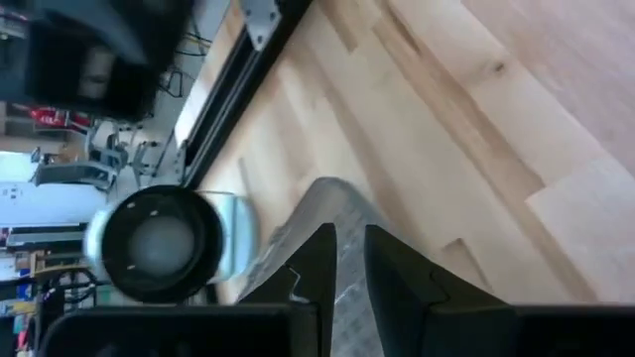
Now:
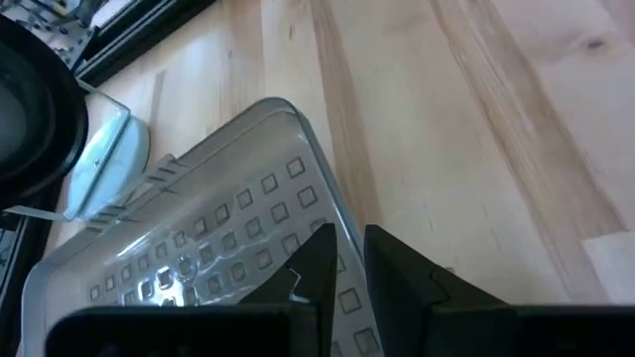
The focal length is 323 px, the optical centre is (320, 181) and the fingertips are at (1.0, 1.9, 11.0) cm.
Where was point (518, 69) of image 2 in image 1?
[460, 97]
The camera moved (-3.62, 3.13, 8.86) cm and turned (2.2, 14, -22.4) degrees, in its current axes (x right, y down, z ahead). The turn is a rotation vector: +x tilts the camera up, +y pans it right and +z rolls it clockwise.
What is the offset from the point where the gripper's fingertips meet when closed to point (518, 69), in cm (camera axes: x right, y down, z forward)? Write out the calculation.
In image 1: (460, 97)
Lens distortion: small
Without the rotation = (460, 97) rotated by (-2.2, -14, 22.4) degrees = (392, 156)
Disparity in x = 392 − 518 = -126 px
Pixels from centre = 392 − 320 = 72 px
Depth = (focal length × move right − pixels from centre × move ahead) ÷ disparity = (323 × (-3.62) − 72 × 8.86) ÷ (-126) = (-1169.26 − 637.92) ÷ (-126) = -1807.18 ÷ (-126) = 14.3 cm
Right of the camera ≈ 8.9 cm
Down from the camera ≈ -5.1 cm
From the fingertips = (right, down, depth) − fingertips = (8.9, -5.1, 14.3) − (1.0, 1.9, 11.0) = (7.9, -7.0, 3.3) cm
Between the fingers? no
